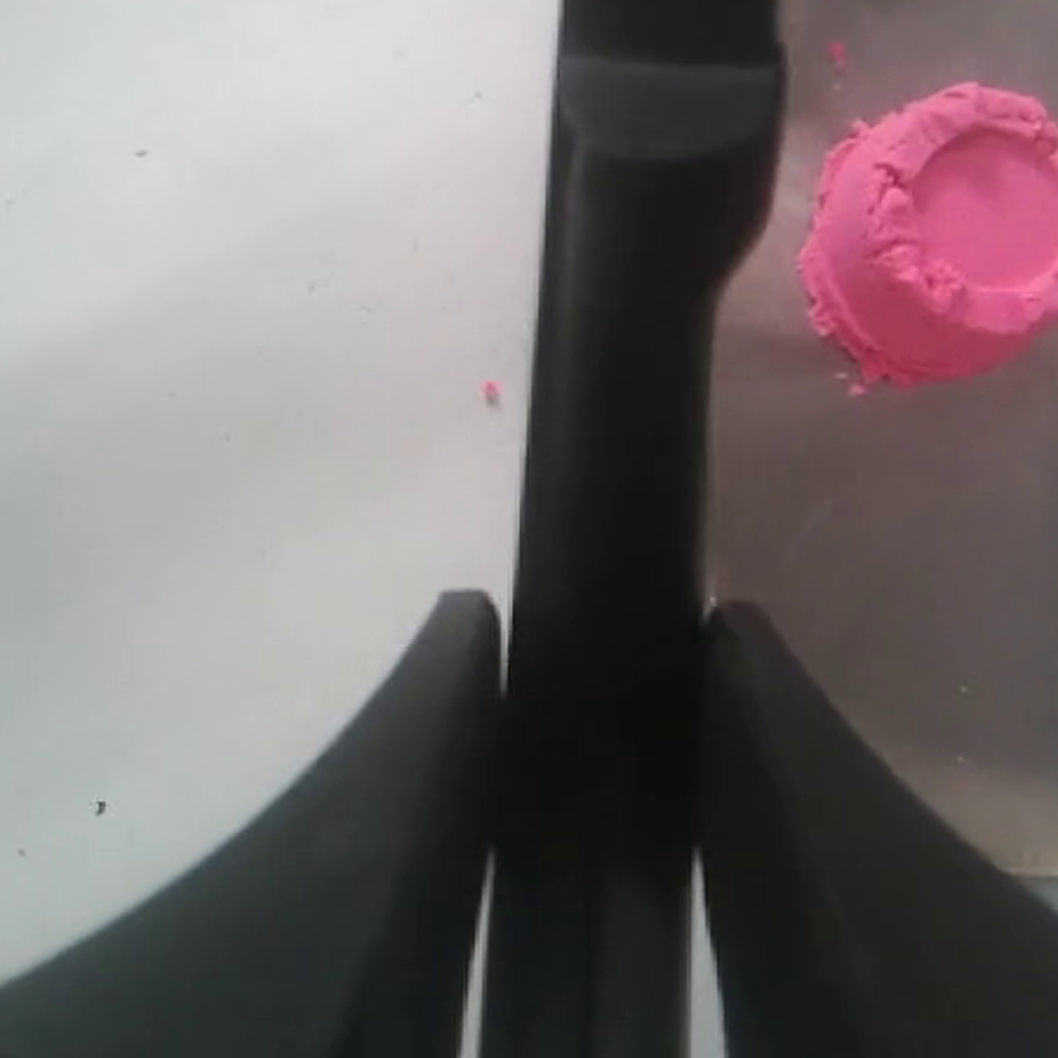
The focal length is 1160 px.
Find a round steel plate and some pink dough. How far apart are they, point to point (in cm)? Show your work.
Round steel plate: pixel (979, 553), depth ≈ 32.0 cm
Pink dough: pixel (962, 236), depth ≈ 30.1 cm
Gap in the image plane ≈ 8.5 cm
Depth gap = 32.0 − 30.1 = 1.9 cm
Total distance = √(gap in the image plane² + depth gap²) = √(8.5² + 1.9²) = 8.7 cm
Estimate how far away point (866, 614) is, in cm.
31.4
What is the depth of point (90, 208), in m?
0.324
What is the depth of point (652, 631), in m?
0.115
